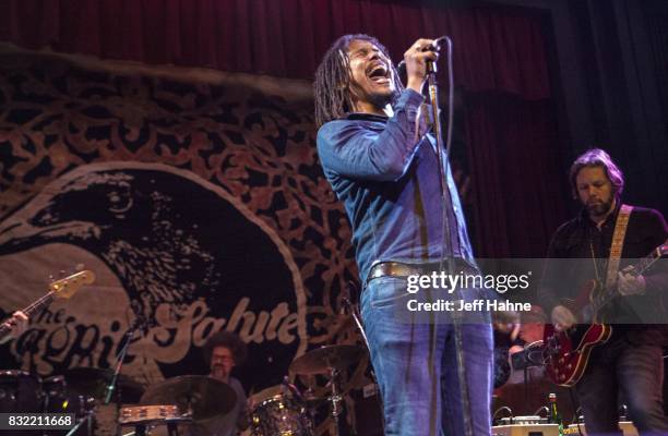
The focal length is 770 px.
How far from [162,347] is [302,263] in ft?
4.29

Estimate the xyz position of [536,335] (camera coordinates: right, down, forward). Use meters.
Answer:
(1.14, 0.66, 4.30)

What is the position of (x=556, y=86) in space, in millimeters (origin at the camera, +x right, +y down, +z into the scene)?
(2061, -1220, 7102)

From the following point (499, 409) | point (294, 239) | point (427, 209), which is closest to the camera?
point (427, 209)

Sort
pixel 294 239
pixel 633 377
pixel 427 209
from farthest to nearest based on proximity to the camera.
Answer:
1. pixel 294 239
2. pixel 633 377
3. pixel 427 209

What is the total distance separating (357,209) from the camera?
212 centimetres

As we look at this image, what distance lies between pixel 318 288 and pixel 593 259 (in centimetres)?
292

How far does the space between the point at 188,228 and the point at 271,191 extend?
764mm

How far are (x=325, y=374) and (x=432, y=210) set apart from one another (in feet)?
13.7

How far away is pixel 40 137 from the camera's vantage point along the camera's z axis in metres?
5.76

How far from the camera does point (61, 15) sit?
18.5 ft

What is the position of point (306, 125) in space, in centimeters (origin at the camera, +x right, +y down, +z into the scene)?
(-24, -79, 657)

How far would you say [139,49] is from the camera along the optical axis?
5805 mm

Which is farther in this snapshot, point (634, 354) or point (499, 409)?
point (499, 409)

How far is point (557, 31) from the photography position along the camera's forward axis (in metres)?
7.03

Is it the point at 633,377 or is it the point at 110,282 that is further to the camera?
the point at 110,282

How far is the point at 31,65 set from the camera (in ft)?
19.2

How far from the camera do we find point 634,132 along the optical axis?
6.42 meters

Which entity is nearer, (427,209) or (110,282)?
(427,209)

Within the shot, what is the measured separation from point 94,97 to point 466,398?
16.1 ft

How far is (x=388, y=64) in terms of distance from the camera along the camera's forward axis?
232cm

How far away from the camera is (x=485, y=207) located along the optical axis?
22.3 feet

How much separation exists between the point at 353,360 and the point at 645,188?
2887 mm
